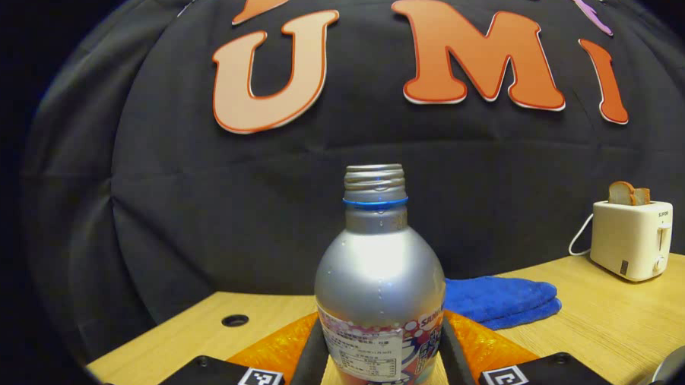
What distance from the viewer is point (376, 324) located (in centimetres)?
7.9

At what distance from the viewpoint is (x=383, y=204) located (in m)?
0.089

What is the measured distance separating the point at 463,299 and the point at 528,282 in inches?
4.36

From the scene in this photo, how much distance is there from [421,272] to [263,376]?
8.0 centimetres

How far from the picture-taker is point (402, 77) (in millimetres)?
348

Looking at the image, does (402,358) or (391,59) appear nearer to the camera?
(402,358)

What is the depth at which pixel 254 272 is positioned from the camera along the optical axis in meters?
0.434

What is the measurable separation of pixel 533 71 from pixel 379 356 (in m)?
0.553

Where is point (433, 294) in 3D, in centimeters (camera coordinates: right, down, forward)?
(3.6, 4.7, 8.6)

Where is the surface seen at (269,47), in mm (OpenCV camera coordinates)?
(-157, -329, 390)

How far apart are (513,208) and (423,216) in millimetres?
177

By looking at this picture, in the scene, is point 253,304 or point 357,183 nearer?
point 357,183

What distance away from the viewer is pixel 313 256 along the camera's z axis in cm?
41.4

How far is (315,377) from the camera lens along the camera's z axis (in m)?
0.081

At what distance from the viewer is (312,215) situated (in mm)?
401

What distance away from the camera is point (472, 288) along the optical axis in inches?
12.24

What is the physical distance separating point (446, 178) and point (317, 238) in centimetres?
24.3

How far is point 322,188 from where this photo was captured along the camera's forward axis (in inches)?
15.39

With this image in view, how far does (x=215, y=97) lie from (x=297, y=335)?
0.495 m

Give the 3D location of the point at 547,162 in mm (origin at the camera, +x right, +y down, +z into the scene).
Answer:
(390, -75, 343)

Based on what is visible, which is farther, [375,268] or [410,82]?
[410,82]
